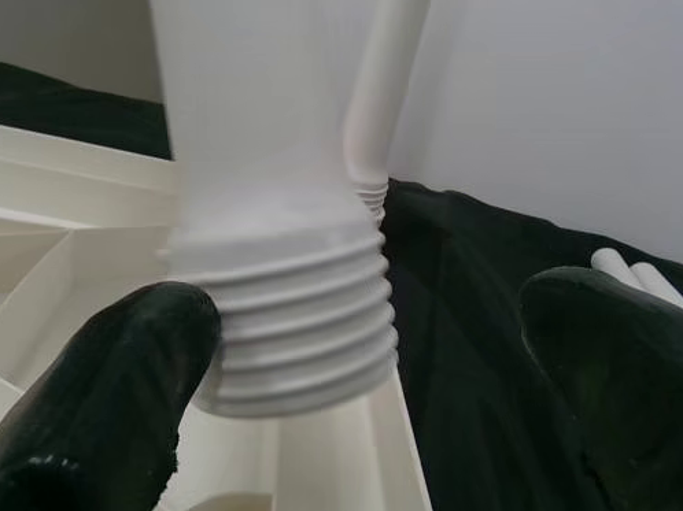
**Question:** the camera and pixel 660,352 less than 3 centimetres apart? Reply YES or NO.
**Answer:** NO

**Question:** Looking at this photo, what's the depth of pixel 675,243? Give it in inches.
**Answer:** approximately 18.0 inches

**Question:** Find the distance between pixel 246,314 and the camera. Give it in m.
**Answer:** approximately 0.102 metres

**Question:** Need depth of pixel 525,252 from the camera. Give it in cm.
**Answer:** approximately 45.0 centimetres

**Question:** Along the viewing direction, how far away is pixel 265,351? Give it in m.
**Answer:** approximately 0.102 metres

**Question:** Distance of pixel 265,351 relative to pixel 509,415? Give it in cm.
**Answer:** approximately 17.2 centimetres

